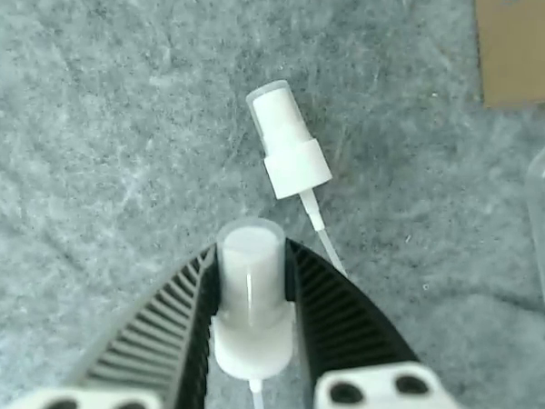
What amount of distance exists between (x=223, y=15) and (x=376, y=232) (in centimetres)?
10.3

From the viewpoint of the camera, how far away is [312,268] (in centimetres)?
11.3

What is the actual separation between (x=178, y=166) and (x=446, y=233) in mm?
113

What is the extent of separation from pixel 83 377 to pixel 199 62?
4.64 inches

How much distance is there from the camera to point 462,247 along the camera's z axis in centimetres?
16.9

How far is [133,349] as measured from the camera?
0.086 meters

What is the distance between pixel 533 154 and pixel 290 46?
104mm

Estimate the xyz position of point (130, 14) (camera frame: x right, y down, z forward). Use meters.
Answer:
(-0.053, -0.071, 0.156)

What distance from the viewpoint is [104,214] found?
0.169m

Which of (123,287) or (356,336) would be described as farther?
(123,287)

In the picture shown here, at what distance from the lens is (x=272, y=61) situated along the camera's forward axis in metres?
0.157

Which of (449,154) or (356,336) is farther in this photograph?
(449,154)

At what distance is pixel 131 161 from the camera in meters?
0.165

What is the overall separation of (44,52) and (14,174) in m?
0.050

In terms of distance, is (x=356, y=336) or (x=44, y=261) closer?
(x=356, y=336)

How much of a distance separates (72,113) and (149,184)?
1.58 inches

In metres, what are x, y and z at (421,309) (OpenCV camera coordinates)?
(0.063, 0.045, 0.174)

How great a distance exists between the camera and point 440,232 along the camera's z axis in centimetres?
16.8

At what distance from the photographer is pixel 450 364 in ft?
0.581

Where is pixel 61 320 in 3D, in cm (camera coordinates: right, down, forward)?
(-9.1, 5.0, 17.7)

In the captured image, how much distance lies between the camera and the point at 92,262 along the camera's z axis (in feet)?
0.565
